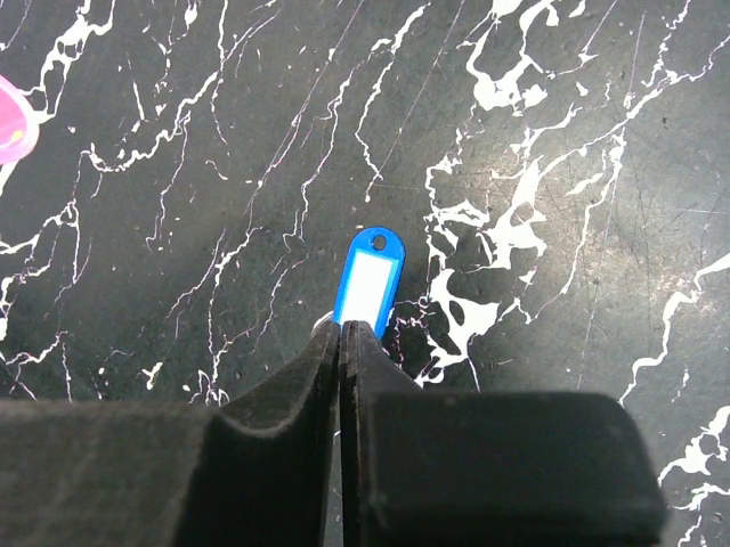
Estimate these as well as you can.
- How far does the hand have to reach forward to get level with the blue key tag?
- 3.4 centimetres.
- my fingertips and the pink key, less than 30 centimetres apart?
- Yes.
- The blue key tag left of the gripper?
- No.
